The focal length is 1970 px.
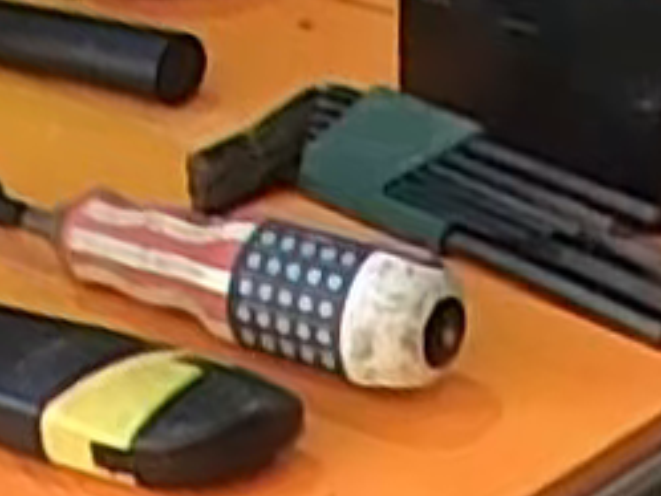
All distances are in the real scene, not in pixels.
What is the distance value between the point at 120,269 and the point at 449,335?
9.0 cm

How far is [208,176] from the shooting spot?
54.9 cm

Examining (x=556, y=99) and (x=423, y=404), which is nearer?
(x=423, y=404)

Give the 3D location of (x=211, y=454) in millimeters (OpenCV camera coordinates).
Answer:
(-25, 44, 414)

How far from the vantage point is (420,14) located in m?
0.591

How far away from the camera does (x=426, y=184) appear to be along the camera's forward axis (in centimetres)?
52.9

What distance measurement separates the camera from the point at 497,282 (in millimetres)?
501

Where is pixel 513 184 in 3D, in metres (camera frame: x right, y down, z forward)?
(0.048, -0.017, 0.516)

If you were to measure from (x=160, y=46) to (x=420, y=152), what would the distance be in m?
0.102

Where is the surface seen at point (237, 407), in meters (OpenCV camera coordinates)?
(-0.020, 0.034, 0.417)

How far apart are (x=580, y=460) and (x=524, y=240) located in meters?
0.086

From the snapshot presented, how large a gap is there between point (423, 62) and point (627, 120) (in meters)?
0.103

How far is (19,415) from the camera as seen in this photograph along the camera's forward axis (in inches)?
16.79

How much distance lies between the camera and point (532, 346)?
0.473 m

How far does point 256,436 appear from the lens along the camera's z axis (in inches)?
16.35

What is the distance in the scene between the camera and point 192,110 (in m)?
0.605

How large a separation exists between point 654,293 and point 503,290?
3.9 cm

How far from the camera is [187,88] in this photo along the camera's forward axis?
60.9 cm

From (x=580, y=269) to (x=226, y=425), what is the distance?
0.122 m
